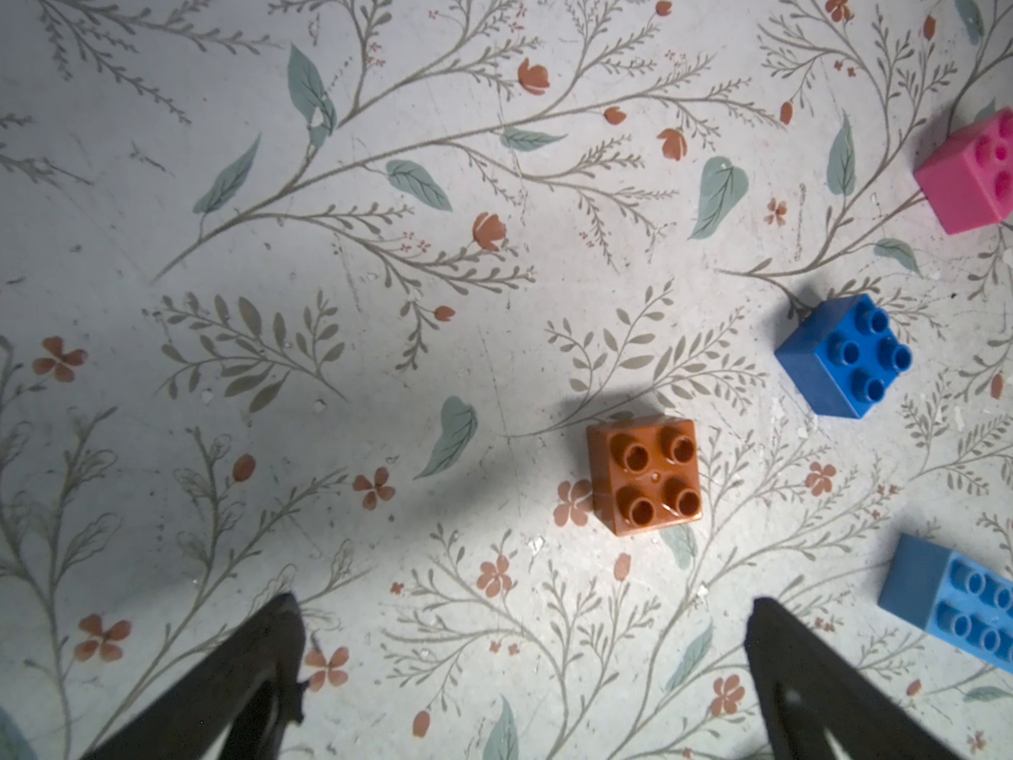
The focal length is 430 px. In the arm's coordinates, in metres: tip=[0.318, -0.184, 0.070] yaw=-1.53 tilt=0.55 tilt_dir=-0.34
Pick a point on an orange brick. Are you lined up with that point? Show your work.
Orange brick: at (641, 451)
Spot straight below the gripper: (503, 538)
Offset right in the image ≈ 0.040 m
Offset up in the image ≈ 0.029 m
Image right, in the arm's axes = (cos(yaw), sin(yaw)) = (cos(-1.53), sin(-1.53)) = (0.041, -0.999)
Image up, in the arm's axes = (-sin(yaw), cos(yaw)) = (0.999, 0.041)
Move = offset right * image right + offset up * image up = 0.040 * (0.041, -0.999) + 0.029 * (0.999, 0.041) = (0.031, -0.039) m
Goal = tip + move = (0.318, -0.184) + (0.031, -0.039) = (0.349, -0.223) m
Distance to move = sqrt(0.031^2 + (-0.039)^2) = 0.050 m
Lined up (within 0.02 m)? 0.050 >= 0.02, so no
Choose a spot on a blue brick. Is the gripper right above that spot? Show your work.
Blue brick: at (953, 598)
Spot straight below the gripper: (503, 538)
Offset right in the image ≈ 0.176 m
Offset up in the image ≈ -0.029 m
Image right, in the arm's axes = (cos(yaw), sin(yaw)) = (cos(-1.53), sin(-1.53)) = (0.041, -0.999)
Image up, in the arm's axes = (-sin(yaw), cos(yaw)) = (0.999, 0.041)
Move = offset right * image right + offset up * image up = 0.176 * (0.041, -0.999) + (-0.029) * (0.999, 0.041) = (-0.022, -0.177) m
Goal = tip + move = (0.318, -0.184) + (-0.022, -0.177) = (0.296, -0.361) m
Distance to move = sqrt((-0.022)^2 + (-0.177)^2) = 0.178 m
Lined up (within 0.02 m)? 0.178 >= 0.02, so no
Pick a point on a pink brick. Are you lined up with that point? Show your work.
Pink brick: at (987, 168)
Spot straight below the gripper: (503, 538)
Offset right in the image ≈ 0.187 m
Offset up in the image ≈ 0.128 m
Image right, in the arm's axes = (cos(yaw), sin(yaw)) = (cos(-1.53), sin(-1.53)) = (0.041, -0.999)
Image up, in the arm's axes = (-sin(yaw), cos(yaw)) = (0.999, 0.041)
Move = offset right * image right + offset up * image up = 0.187 * (0.041, -0.999) + 0.128 * (0.999, 0.041) = (0.136, -0.182) m
Goal = tip + move = (0.318, -0.184) + (0.136, -0.182) = (0.454, -0.366) m
Distance to move = sqrt(0.136^2 + (-0.182)^2) = 0.227 m
Lined up (within 0.02 m)? 0.227 >= 0.02, so no
